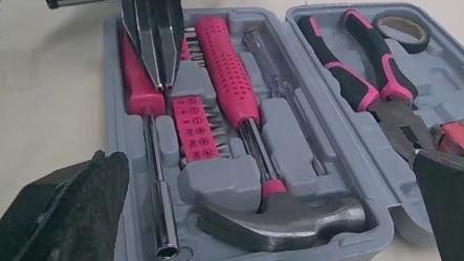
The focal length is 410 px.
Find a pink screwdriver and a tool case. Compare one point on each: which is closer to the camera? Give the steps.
Pink screwdriver: pixel (236, 93), depth: about 23.3 cm
Tool case: pixel (459, 85), depth: about 27.6 cm
Comparison: 23.3 < 27.6
Closer: pink screwdriver
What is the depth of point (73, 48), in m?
0.274
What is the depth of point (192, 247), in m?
0.176
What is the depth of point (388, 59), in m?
0.271
